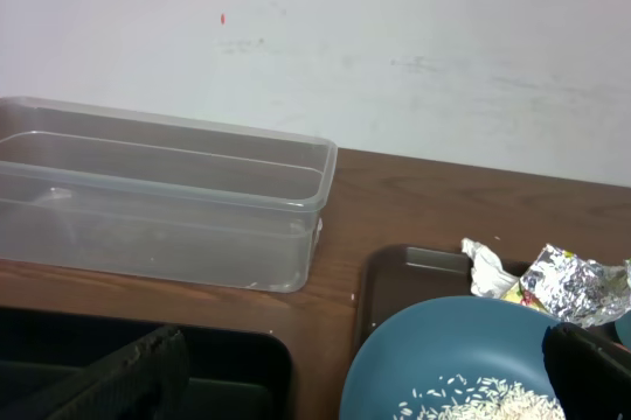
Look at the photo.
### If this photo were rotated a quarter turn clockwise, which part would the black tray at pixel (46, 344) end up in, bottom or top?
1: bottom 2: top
2

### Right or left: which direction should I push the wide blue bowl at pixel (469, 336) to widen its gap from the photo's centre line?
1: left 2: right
2

